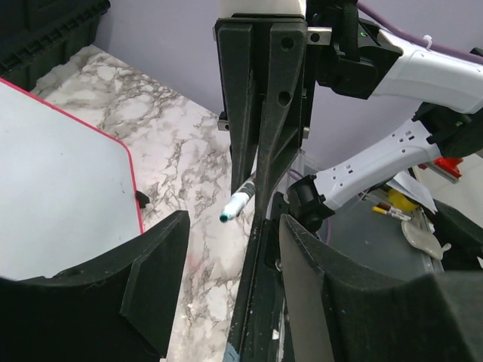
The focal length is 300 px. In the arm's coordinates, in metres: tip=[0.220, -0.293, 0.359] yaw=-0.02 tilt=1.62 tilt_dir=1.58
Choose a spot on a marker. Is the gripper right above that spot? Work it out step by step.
Marker: pixel (238, 200)
Going straight down, the gripper lands at: (230, 221)
Error right in the image ≈ 0.004 m
Error up in the image ≈ 0.014 m
Image right, in the arm's axes = (cos(yaw), sin(yaw)) = (cos(-0.02), sin(-0.02)) = (1.000, -0.020)
Image up, in the arm's axes = (-sin(yaw), cos(yaw)) = (0.020, 1.000)
Move = error right * image right + error up * image up = 0.004 * (1.000, -0.020) + 0.014 * (0.020, 1.000) = (0.004, 0.014) m
Target = tip + move = (0.220, -0.293) + (0.004, 0.014) = (0.224, -0.279) m
Distance to move = sqrt(0.004^2 + 0.014^2) = 0.015 m
Lined up (within 0.02 m)? 0.015 < 0.02, so yes
